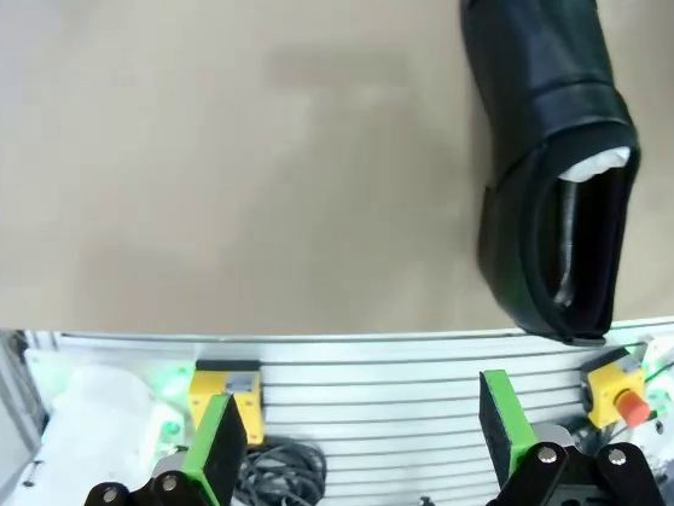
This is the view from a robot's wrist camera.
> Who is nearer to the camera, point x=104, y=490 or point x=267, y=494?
Point x=104, y=490.
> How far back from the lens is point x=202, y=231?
~0.274 m.
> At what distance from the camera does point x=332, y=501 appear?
~0.569 m.
